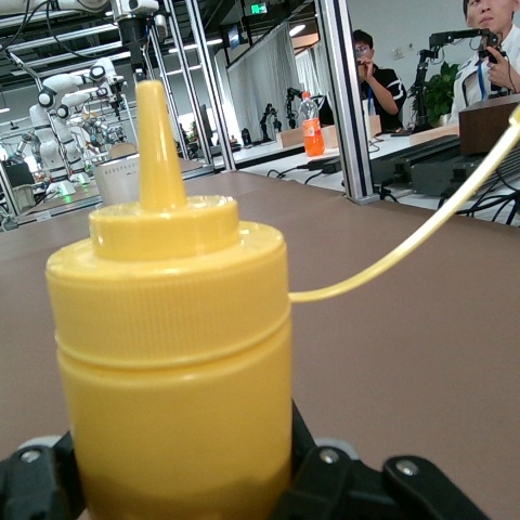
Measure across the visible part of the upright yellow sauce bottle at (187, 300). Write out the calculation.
Real size ≈ 5.8 cm
Opposite edges: (50, 300), (289, 300)
Size in pixels = 289 − 50 = 239 px
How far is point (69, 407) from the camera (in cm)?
10.6
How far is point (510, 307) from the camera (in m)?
0.339
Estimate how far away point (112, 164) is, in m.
1.383
